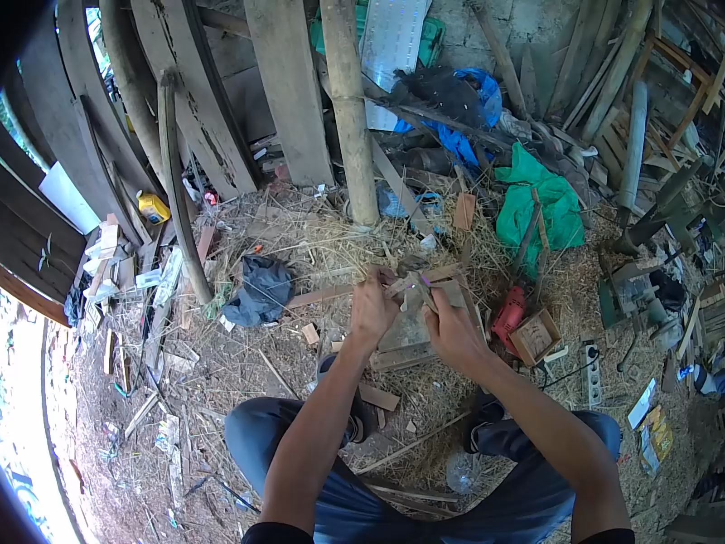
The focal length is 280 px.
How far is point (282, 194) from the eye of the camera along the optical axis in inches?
41.02

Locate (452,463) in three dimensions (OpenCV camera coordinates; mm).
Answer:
(234, 521, 599)

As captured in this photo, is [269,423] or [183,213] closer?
[269,423]

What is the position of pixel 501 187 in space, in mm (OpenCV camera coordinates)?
(452, -285, 811)

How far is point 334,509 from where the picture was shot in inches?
11.80

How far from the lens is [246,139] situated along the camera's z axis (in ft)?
3.17

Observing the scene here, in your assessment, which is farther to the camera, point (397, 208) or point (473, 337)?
point (397, 208)

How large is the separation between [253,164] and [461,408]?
45.06 inches

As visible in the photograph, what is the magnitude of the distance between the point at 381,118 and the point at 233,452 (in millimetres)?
1128

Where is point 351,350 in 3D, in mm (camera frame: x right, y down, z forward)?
(-16, 108, 374)

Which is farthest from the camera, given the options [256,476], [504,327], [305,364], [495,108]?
[495,108]

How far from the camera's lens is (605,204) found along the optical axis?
0.86 metres

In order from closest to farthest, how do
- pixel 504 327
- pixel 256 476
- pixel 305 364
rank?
pixel 256 476
pixel 504 327
pixel 305 364

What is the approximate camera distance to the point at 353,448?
2.245 ft

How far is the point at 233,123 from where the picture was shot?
0.86 m

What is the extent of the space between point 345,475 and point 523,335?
58.2 cm

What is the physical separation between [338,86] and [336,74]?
0.114 feet

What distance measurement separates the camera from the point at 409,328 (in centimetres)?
56.5

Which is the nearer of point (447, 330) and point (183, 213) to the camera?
point (447, 330)

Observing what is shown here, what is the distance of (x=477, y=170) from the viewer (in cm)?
87.3

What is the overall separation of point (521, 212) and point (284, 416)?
0.80m

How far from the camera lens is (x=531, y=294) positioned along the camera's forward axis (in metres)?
0.73

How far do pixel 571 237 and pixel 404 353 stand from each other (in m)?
0.67
